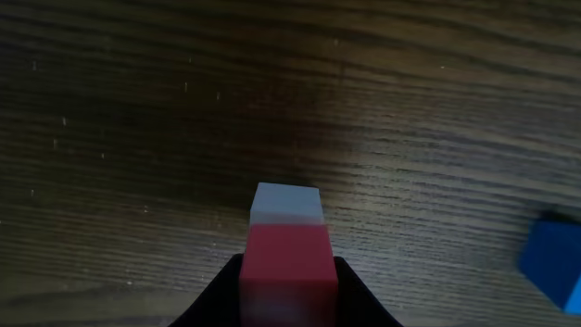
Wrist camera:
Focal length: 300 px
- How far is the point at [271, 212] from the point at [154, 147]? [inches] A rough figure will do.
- 2 inches
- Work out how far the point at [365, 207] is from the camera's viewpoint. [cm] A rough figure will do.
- 13 centimeters
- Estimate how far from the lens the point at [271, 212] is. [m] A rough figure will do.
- 0.11 meters
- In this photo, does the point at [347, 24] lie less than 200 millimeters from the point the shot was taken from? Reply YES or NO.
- YES
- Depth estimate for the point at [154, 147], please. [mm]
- 125 millimeters
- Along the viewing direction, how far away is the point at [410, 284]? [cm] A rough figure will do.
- 14 centimeters
